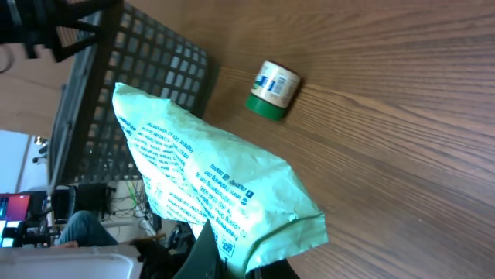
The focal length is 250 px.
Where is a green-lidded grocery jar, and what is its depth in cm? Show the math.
Pixel: (277, 80)
Edges: (261, 114), (283, 67)
Size in pixels = sqrt((283 - 261)**2 + (114 - 67)**2) = 52 px
Physical size ~ 8.0 cm
Depth = focal length * physical size / size in pixels = 250 * 8.0 / 52 = 38.5 cm
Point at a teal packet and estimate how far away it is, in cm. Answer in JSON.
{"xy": [215, 179], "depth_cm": 8.1}
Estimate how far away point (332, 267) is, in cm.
33.4
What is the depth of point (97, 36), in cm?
40.7
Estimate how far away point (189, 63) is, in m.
0.558
